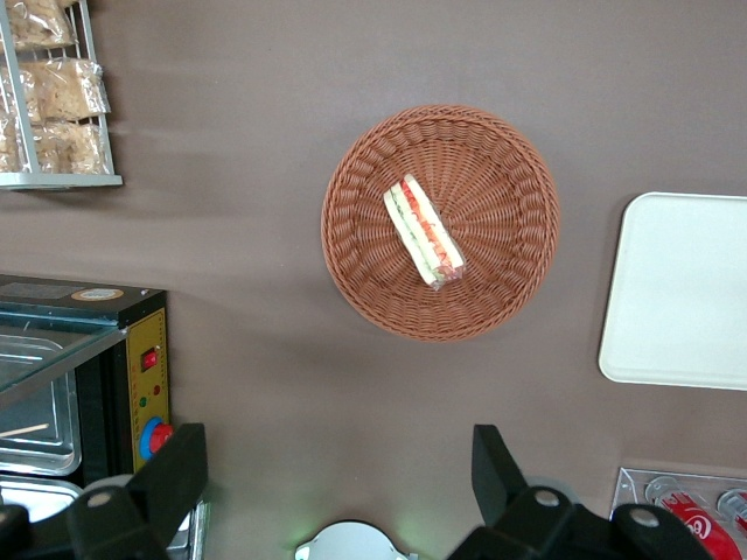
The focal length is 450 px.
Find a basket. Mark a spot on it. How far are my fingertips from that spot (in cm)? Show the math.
Where the fingertips would meet: at (343, 431), depth ~ 16.3 cm
Basket: at (503, 200), depth ~ 59.0 cm
Forward = object depth - fingertip depth = 59.0 - 16.3 = 42.7 cm
Right of the fingertips ~ 17.8 cm
Down from the fingertips ~ -16.5 cm
Distance = sqrt(forward**2 + right**2 + down**2) = sqrt(42.7**2 + 17.8**2 + (-16.5)**2) = 49.1 cm
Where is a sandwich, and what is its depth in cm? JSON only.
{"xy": [423, 231], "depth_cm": 52.4}
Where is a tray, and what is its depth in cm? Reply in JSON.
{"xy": [690, 292], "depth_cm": 61.2}
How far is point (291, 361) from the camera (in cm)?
67.7
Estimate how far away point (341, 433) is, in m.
0.699
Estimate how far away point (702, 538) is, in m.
0.599
